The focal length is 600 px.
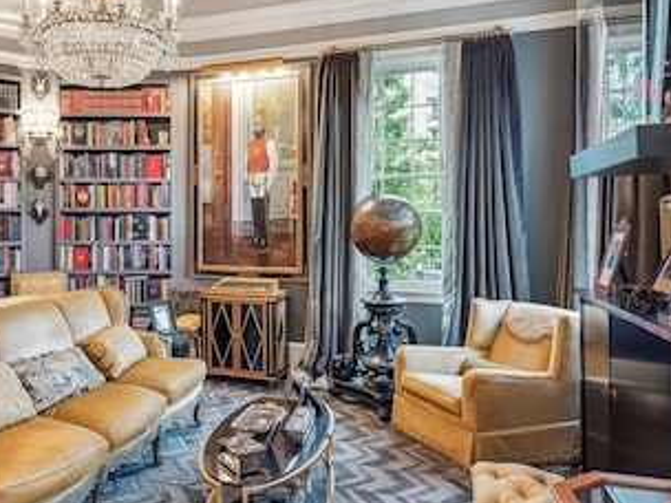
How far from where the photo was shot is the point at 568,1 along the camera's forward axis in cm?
509

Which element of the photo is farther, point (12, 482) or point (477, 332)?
point (477, 332)

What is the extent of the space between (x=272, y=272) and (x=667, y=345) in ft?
12.1

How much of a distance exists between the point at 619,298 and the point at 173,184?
398 cm

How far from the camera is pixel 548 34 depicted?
5.17 m

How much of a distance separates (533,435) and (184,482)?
1974mm

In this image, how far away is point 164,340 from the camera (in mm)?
4231

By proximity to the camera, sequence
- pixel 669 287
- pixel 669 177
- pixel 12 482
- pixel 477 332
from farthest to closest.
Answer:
1. pixel 477 332
2. pixel 669 177
3. pixel 669 287
4. pixel 12 482

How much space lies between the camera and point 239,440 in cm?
264

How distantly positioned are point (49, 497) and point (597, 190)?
4045 millimetres

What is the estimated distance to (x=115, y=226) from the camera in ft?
18.5

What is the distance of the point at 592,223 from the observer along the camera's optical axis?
4.83 m

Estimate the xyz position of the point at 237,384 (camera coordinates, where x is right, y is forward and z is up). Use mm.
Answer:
(-891, 5243, -1171)

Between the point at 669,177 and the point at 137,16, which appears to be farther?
the point at 669,177

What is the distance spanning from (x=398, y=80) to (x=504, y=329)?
2413mm

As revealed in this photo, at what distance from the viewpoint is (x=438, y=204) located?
18.0 feet

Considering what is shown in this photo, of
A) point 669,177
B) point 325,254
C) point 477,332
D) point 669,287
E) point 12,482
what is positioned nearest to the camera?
point 12,482

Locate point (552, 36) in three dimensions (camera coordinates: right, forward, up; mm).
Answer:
(1609, 5161, 1687)

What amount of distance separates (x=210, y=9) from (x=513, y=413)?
4141mm

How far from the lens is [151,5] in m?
5.11

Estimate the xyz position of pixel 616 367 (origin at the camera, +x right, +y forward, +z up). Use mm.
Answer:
(1165, 2995, -499)

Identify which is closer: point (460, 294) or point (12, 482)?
point (12, 482)

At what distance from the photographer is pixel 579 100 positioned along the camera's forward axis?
15.5ft
